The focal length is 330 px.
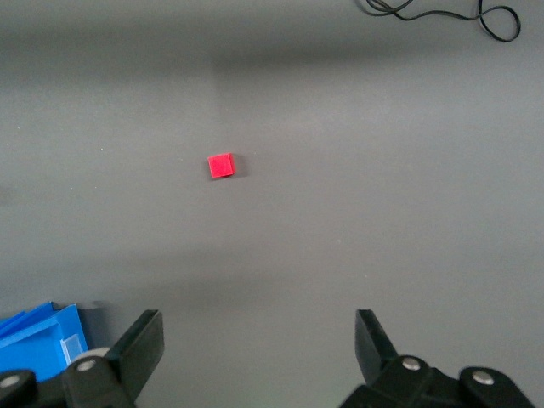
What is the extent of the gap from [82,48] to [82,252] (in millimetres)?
361

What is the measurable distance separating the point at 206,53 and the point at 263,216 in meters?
0.297

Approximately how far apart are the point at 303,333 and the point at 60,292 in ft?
1.550

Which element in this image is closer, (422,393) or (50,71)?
(422,393)

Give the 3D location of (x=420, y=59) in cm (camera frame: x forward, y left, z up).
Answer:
(55.7, -24.9, 24.8)

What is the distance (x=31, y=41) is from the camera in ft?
1.804

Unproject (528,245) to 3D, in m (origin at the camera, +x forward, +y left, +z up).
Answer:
(0.611, -0.476, -0.075)

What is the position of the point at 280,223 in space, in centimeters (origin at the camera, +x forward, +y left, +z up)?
(60.3, -1.2, -3.4)

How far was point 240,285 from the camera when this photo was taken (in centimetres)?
62.3

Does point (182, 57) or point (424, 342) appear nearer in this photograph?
point (182, 57)

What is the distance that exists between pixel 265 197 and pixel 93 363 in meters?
0.495

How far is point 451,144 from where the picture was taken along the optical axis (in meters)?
0.580

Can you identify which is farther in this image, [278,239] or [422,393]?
[278,239]

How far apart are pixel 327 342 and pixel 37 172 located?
0.627 meters

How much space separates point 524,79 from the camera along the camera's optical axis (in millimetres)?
563

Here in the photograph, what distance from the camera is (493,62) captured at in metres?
0.558

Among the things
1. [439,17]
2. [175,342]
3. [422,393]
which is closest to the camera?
[422,393]

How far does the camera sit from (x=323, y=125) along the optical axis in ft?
1.884

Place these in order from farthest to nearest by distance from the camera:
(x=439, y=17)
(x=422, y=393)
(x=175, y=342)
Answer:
(x=175, y=342) → (x=439, y=17) → (x=422, y=393)

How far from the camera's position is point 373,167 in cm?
58.6

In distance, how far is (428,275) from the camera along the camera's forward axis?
2.035 ft

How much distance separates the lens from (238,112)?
570 mm

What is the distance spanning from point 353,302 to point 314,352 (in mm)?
128
